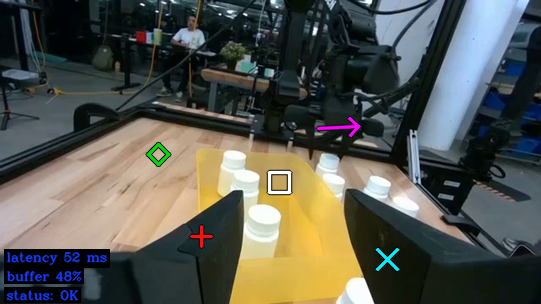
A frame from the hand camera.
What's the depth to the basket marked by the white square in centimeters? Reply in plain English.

The camera depth at the basket marked by the white square is 49.7 centimeters.

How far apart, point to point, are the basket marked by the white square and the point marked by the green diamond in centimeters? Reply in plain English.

From the basket marked by the white square to the point marked by the green diamond it is 24.9 centimeters.

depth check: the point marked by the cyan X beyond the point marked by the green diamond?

nope

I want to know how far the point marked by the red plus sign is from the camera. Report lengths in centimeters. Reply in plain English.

The depth of the point marked by the red plus sign is 6.8 centimeters.

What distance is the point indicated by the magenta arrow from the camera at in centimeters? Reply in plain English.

Looking through the camera, the point indicated by the magenta arrow is about 51.8 centimeters away.

